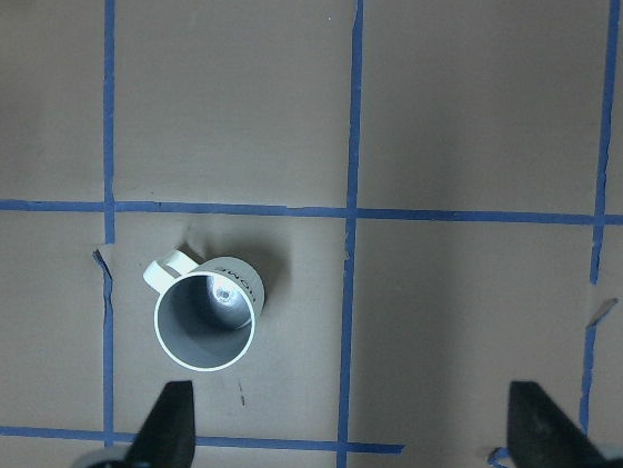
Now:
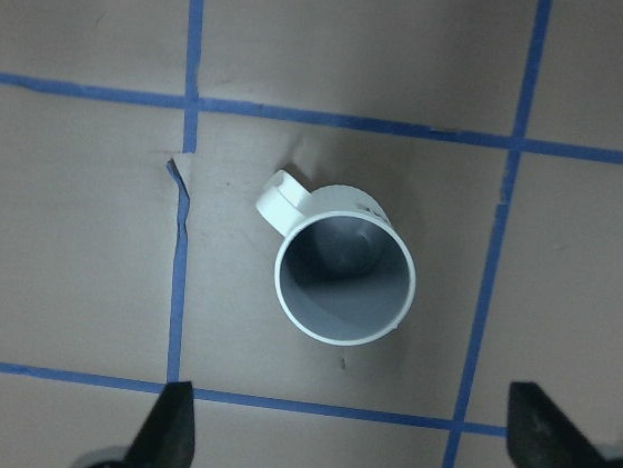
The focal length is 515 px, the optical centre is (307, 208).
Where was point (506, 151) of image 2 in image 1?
[345, 219]
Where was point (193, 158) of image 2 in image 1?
[113, 247]
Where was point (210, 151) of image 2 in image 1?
[125, 240]
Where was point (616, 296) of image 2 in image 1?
[451, 323]
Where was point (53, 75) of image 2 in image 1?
[8, 196]
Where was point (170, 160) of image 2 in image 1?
[96, 251]
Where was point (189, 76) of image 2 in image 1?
[106, 187]
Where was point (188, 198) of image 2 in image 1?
[111, 278]
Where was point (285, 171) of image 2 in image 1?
[179, 250]
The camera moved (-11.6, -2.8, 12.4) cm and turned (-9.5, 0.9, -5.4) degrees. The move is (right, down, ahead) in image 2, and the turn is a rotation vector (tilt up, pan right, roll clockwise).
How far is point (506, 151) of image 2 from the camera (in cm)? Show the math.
Match in image 1: (345, 219)
Lens distortion: small
Without the rotation = (345, 219) rotated by (9.5, -0.9, 5.4) degrees = (340, 136)
Disparity in x = 340 − 506 = -166 px
Pixels from centre = 340 − 307 = 33 px
Depth = (focal length × move right − pixels from centre × move ahead) ÷ disparity = (515 × (-11.6) − 33 × 12.4) ÷ (-166) = (-5974 − 409.2) ÷ (-166) = -6383.2 ÷ (-166) = 38.5 cm
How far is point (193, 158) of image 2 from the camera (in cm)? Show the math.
Match in image 1: (113, 247)
Lens distortion: small
Without the rotation = (113, 247) rotated by (9.5, -0.9, 5.4) degrees = (104, 142)
Disparity in x = 104 − 193 = -89 px
Pixels from centre = 104 − 307 = -203 px
Depth = (focal length × move right − pixels from centre × move ahead) ÷ disparity = (515 × (-11.6) − (-203) × 12.4) ÷ (-89) = (-5974 − (-2517.2)) ÷ (-89) = -3456.8 ÷ (-89) = 38.8 cm
